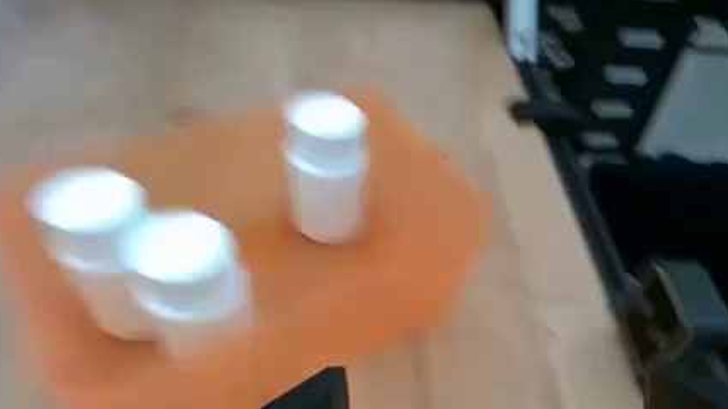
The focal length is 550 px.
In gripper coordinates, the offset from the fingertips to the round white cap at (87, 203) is 148 mm left, 13 mm up and 113 mm forward.
